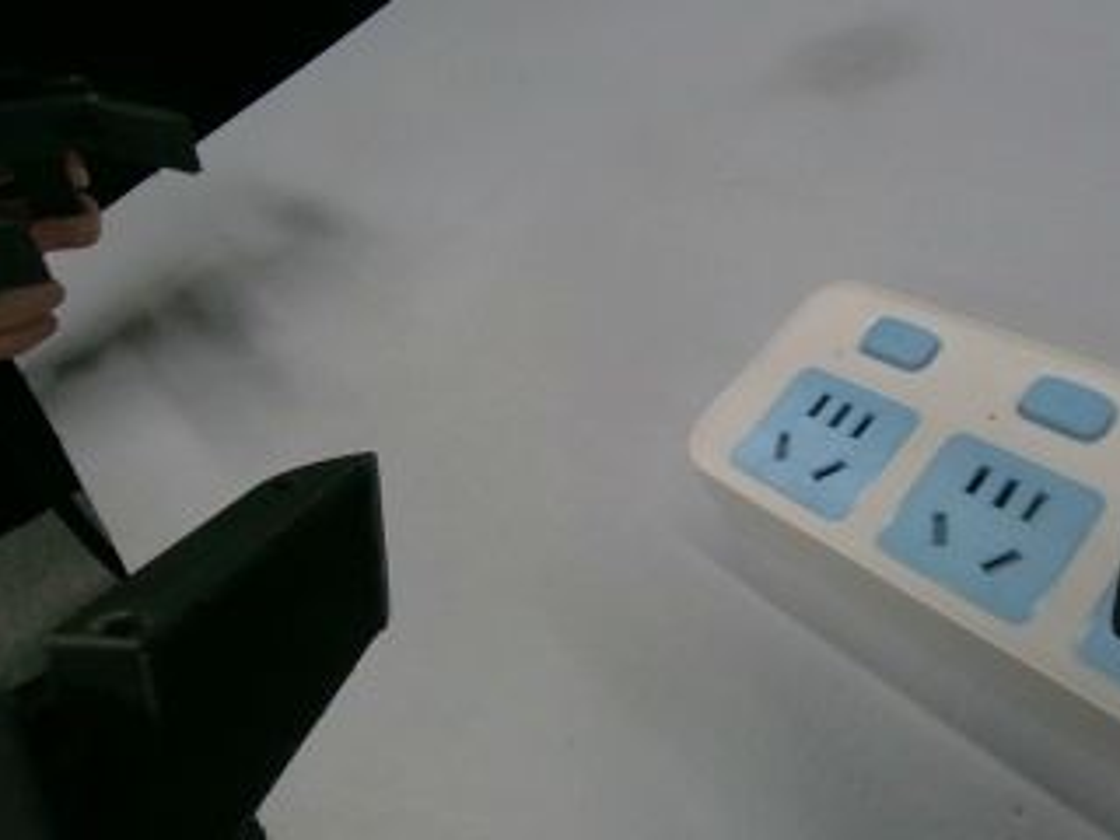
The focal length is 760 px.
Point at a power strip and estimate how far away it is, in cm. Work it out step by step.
Position in the image: (922, 449)
Edges: (970, 733), (1097, 366)
Span in pixels = √((1097 - 970)² + (733 - 366)²) = 388 px
True span ≈ 8.5 cm
Distance from the camera = focal length · true span / span in pixels = 760 · 8.5 / 388 = 16.6 cm
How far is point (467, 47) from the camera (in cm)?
46.5
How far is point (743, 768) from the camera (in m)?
0.173
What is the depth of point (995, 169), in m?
0.255
